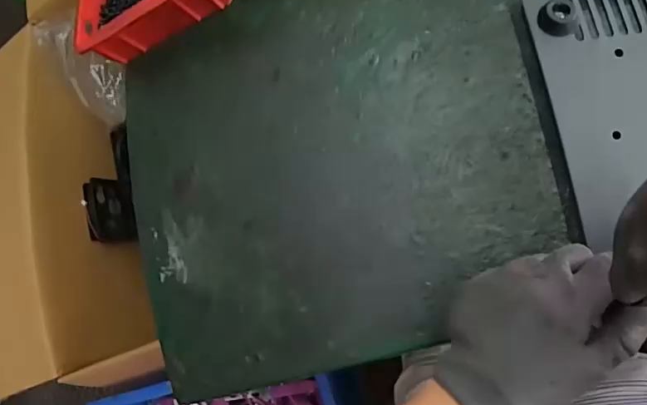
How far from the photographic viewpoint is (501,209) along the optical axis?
0.977 feet

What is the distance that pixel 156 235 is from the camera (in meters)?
0.389

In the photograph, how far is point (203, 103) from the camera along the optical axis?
0.393 metres

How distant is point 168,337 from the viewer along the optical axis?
0.380 m

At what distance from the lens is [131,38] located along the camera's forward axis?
15.69 inches
